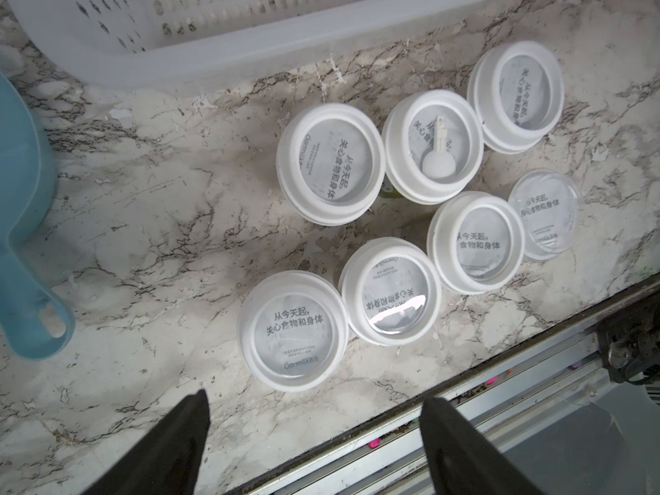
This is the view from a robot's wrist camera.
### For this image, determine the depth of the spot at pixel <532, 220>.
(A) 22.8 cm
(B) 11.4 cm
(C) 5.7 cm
(A)

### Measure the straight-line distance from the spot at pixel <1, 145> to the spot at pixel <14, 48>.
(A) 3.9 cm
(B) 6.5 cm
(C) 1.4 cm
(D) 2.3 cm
(B)

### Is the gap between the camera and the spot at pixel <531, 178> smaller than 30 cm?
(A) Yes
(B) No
(A)

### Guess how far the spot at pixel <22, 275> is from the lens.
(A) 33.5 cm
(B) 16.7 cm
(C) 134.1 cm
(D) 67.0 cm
(B)

